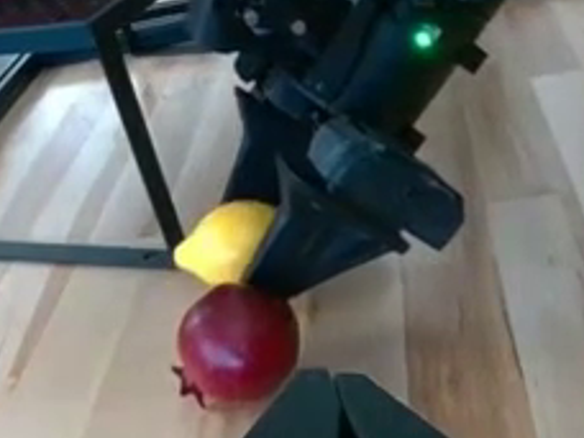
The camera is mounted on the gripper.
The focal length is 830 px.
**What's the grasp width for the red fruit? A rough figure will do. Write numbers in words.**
Five centimetres

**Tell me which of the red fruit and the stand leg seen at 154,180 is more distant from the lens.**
The stand leg

